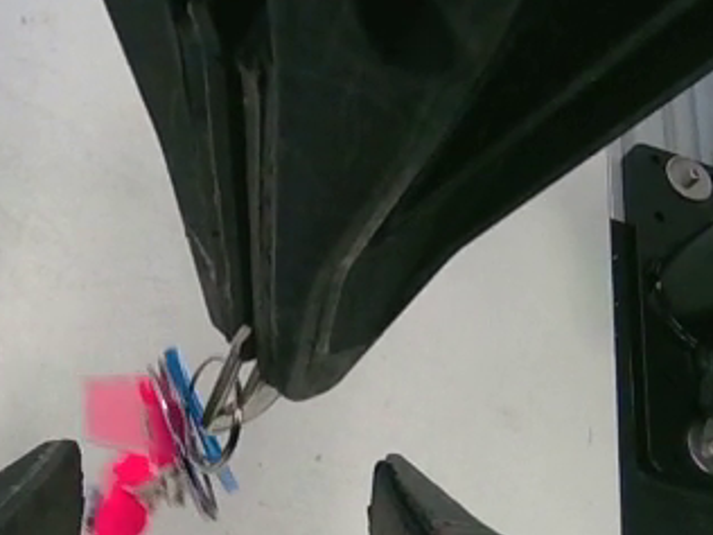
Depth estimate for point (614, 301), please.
47.1 centimetres

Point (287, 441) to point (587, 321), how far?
17.6 centimetres

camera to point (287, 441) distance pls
36.5 centimetres

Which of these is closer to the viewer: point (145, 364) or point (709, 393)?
Point (145, 364)

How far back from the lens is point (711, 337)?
45.6 centimetres

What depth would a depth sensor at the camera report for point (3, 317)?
34.6 centimetres

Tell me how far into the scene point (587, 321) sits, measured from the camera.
45.8 centimetres

